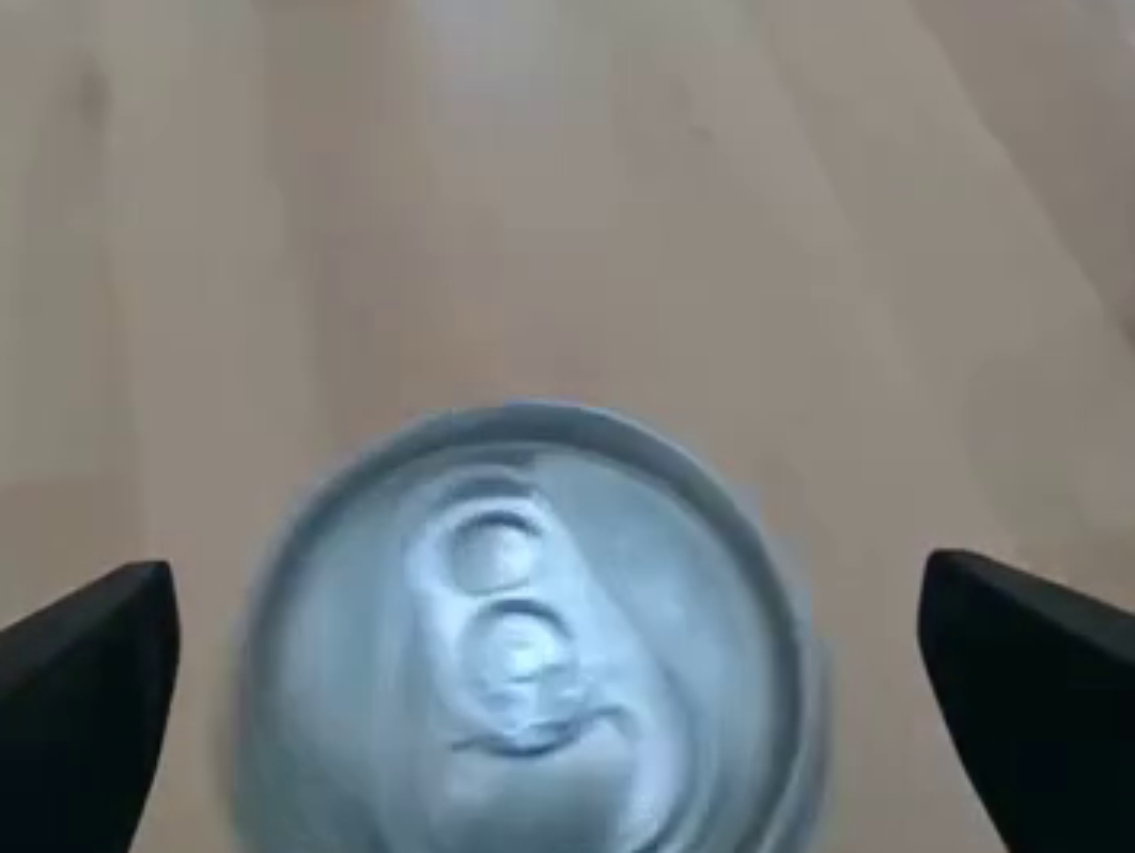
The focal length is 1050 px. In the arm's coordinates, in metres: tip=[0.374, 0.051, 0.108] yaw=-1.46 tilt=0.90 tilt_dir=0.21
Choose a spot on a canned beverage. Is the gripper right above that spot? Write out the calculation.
Canned beverage: pixel (533, 707)
Going straight down, the gripper lands at: (552, 625)
Offset right in the image ≈ -0.001 m
Offset up in the image ≈ -0.011 m
Image right, in the arm's axes = (cos(yaw), sin(yaw)) = (cos(-1.46), sin(-1.46)) = (0.111, -0.994)
Image up, in the arm's axes = (-sin(yaw), cos(yaw)) = (0.994, 0.111)
Move = offset right · image right + offset up · image up = -0.001 · (0.111, -0.994) + (-0.011) · (0.994, 0.111) = (-0.011, 0.000) m
Target = tip + move = (0.374, 0.051) + (-0.011, 0.000) = (0.363, 0.051) m
Distance to move = √((-0.011)² + 0.000²) = 0.011 m
Lined up (within 0.02 m)? 0.011 < 0.02, so yes
